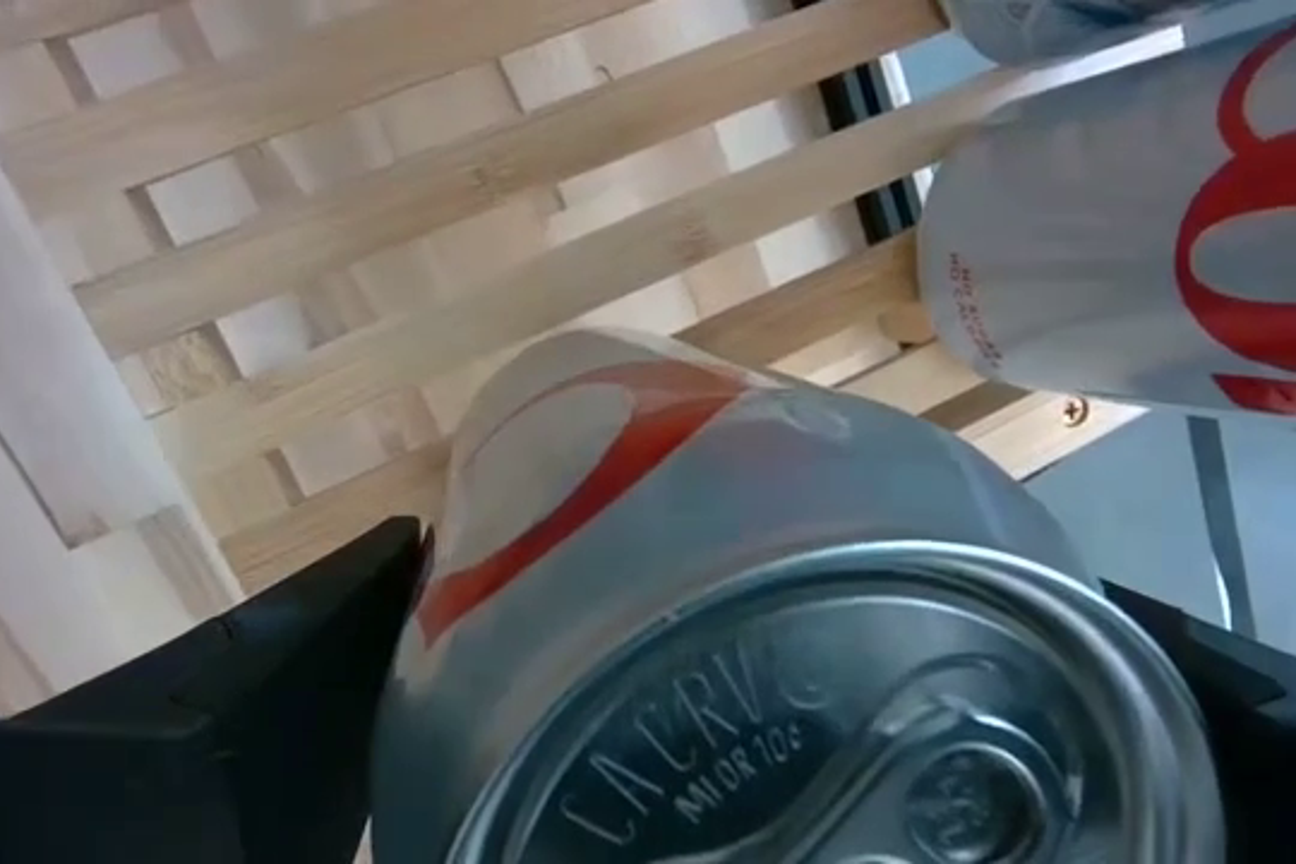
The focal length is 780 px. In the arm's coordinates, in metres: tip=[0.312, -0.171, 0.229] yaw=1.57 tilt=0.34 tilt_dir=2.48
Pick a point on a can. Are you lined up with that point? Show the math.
Can: pixel (769, 553)
Spot straight below the gripper: (694, 557)
Gap right in the image ~ -0.008 m (measured parallel to the ground, though from here the point appears right of the landing spot)
Gap up in the image ~ 0.013 m
Image right, in the arm's axes = (cos(yaw), sin(yaw)) = (cos(1.57), sin(1.57)) = (0.001, 1.000)
Image up, in the arm's axes = (-sin(yaw), cos(yaw)) = (-1.000, 0.001)
Move = gap right * image right + gap up * image up = -0.008 * (0.001, 1.000) + 0.013 * (-1.000, 0.001) = (-0.013, -0.008) m
Target = tip + move = (0.312, -0.171) + (-0.013, -0.008) = (0.299, -0.179) m
Length of the move = sqrt((-0.013)**2 + (-0.008)**2) = 0.015 m
Lined up (within 0.02 m)? 0.015 < 0.02, so yes
